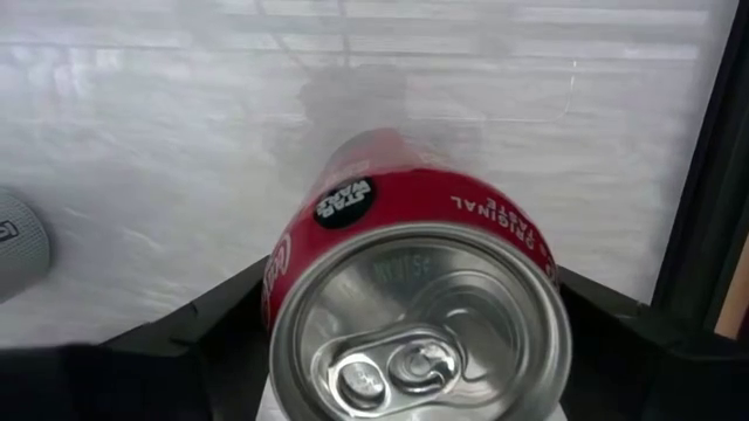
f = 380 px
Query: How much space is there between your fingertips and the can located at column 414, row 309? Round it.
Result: around 4 cm
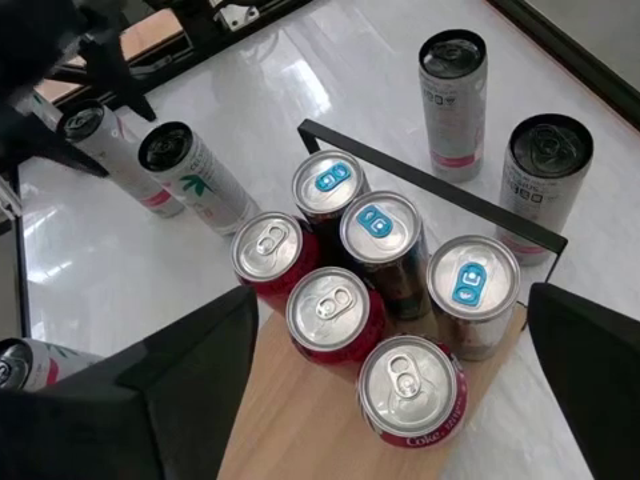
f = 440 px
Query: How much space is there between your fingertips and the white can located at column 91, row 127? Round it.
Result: around 44 cm
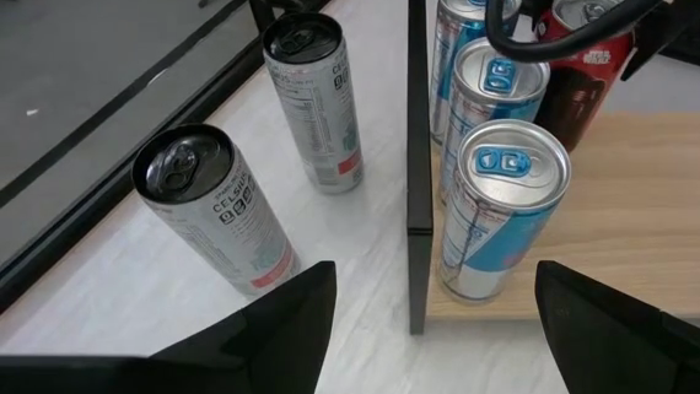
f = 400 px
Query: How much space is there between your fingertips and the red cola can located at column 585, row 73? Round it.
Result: around 21 cm
